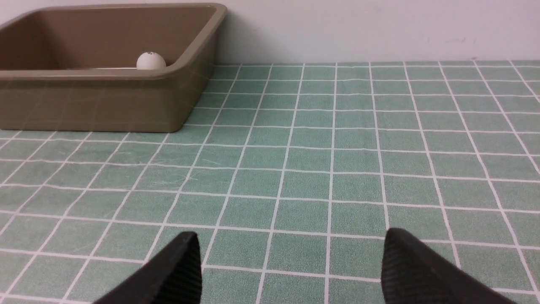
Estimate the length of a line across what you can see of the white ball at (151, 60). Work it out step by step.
Real size: about 3.6 cm
Endpoints: (137, 60), (164, 60)
Size in pixels = 164 - 137 = 27 px
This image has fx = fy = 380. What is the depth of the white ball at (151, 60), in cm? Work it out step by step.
Depth = focal length * real size / size in pixels = 380 * 3.6 / 27 = 50.7 cm
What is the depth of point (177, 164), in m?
0.405
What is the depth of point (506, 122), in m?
0.426
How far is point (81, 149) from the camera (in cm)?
43.8
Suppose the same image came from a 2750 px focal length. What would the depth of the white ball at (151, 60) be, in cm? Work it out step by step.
Depth = focal length * real size / size in pixels = 2750 * 3.6 / 27 = 366.7 cm
